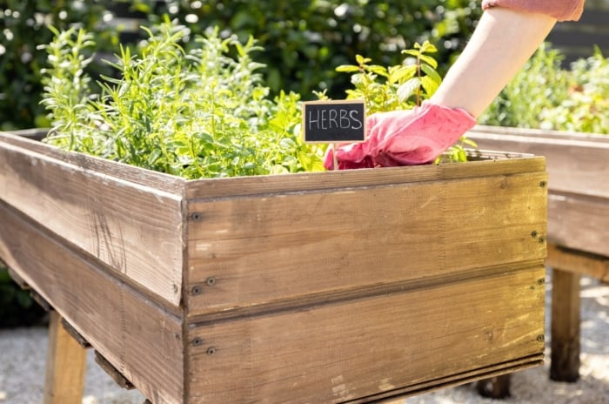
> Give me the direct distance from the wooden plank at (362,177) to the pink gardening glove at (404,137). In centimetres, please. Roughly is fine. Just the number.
13
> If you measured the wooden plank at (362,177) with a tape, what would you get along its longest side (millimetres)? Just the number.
478
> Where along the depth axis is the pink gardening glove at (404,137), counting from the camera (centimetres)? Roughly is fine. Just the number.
169
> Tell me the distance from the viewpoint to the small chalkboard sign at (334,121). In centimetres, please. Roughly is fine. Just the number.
166
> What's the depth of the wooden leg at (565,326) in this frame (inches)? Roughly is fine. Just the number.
111
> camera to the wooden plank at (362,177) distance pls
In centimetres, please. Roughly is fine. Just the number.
160
